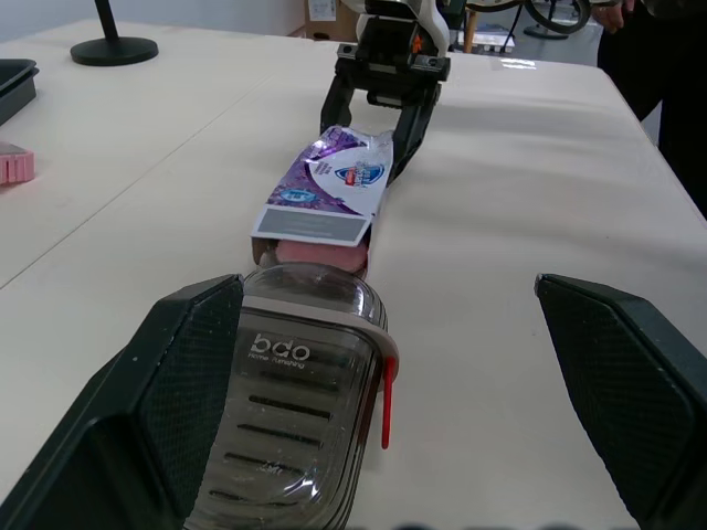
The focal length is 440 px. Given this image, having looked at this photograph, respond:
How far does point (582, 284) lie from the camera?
87mm

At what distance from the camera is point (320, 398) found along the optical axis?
0.456 feet

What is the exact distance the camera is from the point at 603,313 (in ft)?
0.25

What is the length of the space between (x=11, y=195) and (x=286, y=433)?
0.938 feet

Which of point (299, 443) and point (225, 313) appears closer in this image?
point (225, 313)

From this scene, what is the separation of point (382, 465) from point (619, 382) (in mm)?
108

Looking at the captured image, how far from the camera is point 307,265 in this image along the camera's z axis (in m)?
0.18

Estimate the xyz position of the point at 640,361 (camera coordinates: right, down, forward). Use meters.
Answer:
(0.044, 0.015, 0.066)

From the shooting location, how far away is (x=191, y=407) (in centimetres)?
7.1

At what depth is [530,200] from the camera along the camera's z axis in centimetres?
30.9

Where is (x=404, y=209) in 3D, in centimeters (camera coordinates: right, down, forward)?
(3.2, -3.7, 29.1)

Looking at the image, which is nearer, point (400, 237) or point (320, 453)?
point (320, 453)

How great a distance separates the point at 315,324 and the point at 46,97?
0.45m

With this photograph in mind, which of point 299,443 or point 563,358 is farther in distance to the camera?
point 299,443

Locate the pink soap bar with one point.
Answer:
[319, 254]

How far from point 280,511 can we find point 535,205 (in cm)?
26.3

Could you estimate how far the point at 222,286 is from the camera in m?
0.09

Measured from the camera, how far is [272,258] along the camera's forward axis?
0.709ft
